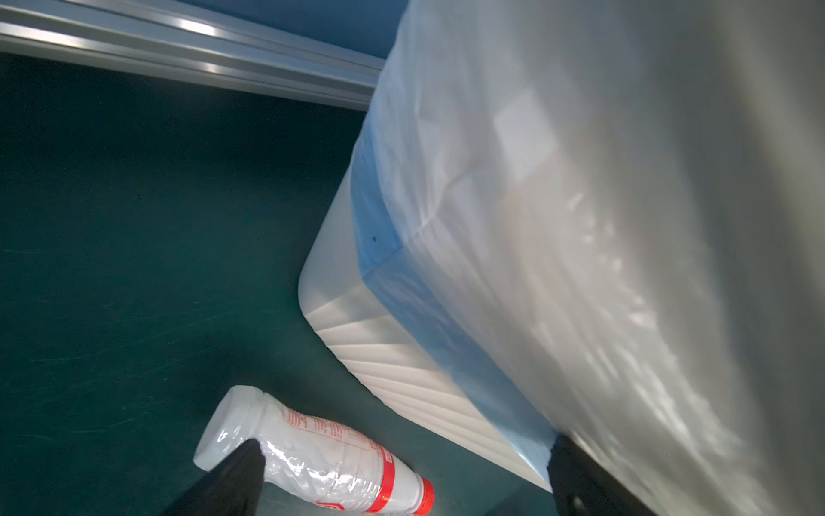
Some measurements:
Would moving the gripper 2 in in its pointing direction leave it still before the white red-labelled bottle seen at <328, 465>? yes
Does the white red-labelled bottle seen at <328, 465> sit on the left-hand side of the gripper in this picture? yes
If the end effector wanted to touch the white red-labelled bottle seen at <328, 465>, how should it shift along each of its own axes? left: 2.3 in, down: 4.9 in and forward: 2.9 in
